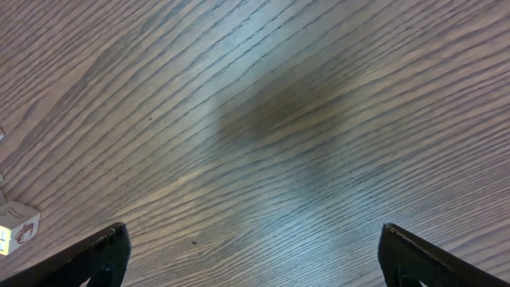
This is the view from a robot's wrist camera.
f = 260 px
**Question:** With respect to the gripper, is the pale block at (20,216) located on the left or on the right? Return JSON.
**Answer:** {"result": "left"}

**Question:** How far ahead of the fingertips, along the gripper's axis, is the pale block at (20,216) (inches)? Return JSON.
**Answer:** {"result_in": 4.4}

